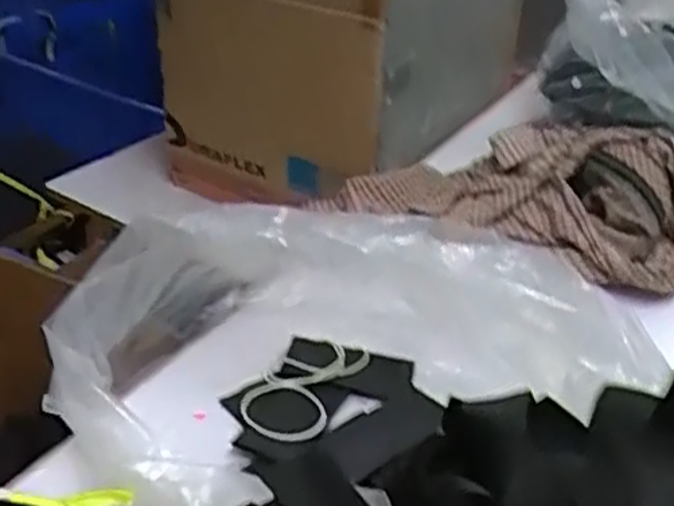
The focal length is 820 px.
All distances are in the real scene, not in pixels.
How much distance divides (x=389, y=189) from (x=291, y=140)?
17.52 inches

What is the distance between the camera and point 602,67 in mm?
918

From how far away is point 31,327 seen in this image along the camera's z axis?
110.4cm

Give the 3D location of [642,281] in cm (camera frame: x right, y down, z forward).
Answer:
(28.1, 2.7, 75.2)

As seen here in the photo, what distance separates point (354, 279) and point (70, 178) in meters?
0.545

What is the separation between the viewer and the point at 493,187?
2.709 feet

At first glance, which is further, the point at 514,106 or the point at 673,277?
the point at 514,106

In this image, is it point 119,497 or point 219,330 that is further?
point 219,330

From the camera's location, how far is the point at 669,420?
0.466m

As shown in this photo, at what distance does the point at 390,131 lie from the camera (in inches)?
35.86

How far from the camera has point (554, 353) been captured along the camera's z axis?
22.47 inches

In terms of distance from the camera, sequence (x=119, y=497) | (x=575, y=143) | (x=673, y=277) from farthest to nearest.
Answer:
(x=575, y=143), (x=673, y=277), (x=119, y=497)

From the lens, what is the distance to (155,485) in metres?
0.495

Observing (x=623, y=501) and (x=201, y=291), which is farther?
(x=201, y=291)

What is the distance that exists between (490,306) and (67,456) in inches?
12.28

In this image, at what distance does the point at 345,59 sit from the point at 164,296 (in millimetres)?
589

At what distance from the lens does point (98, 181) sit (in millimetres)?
1045

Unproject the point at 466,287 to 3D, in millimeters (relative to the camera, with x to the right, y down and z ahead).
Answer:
(90, 24, 568)

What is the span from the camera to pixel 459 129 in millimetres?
1070

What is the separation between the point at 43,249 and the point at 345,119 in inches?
23.42

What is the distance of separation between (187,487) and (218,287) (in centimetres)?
19.7

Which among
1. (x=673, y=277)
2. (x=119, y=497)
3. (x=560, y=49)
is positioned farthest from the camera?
(x=560, y=49)

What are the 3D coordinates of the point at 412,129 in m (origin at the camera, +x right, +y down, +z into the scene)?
(0.090, -0.148, 0.979)
